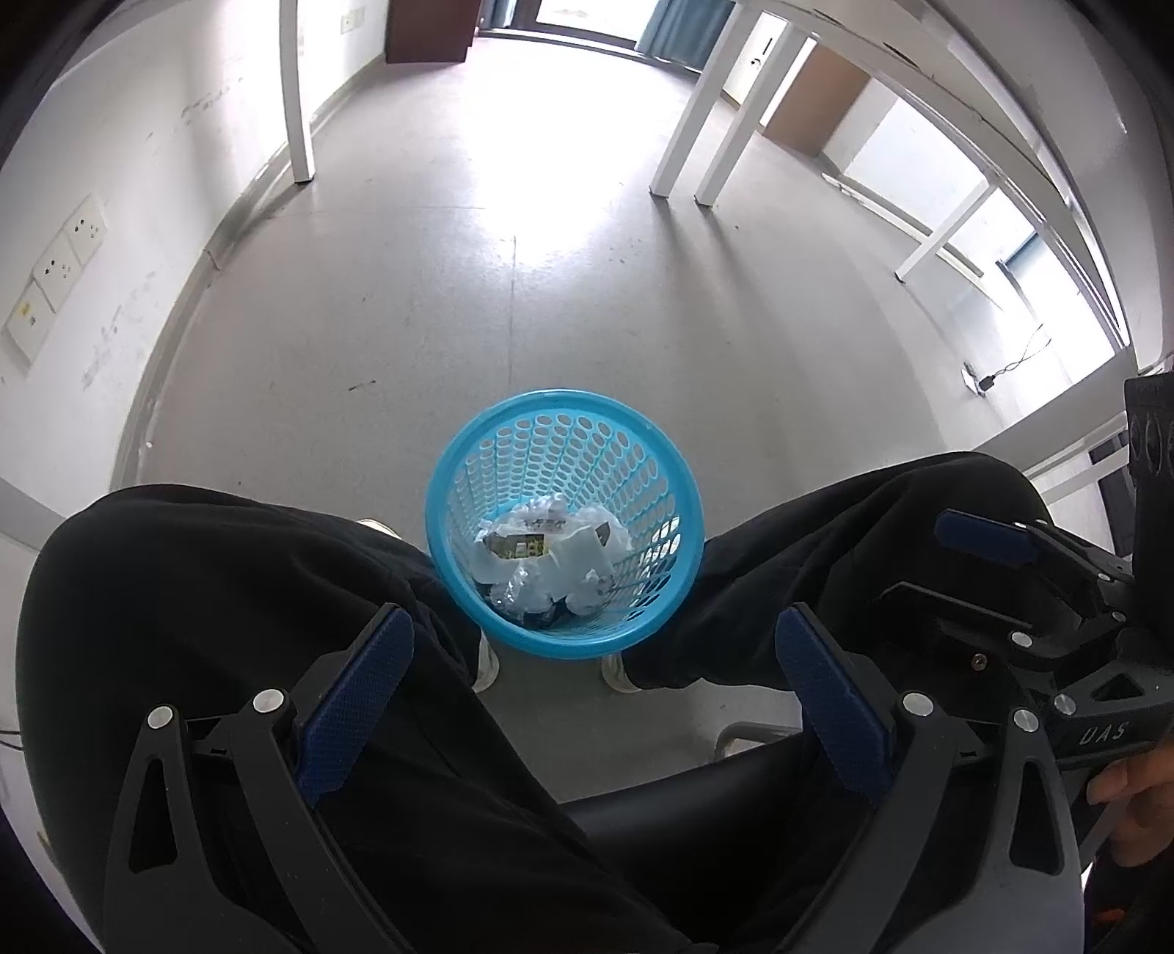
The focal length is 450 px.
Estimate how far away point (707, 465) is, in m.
0.809
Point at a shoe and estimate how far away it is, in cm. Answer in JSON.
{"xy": [613, 674], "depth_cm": 59.3}
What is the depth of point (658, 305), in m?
0.934
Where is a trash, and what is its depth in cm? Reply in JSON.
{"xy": [544, 561], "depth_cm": 54.4}
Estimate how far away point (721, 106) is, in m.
1.814
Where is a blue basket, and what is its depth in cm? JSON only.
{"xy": [580, 445], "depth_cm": 54.6}
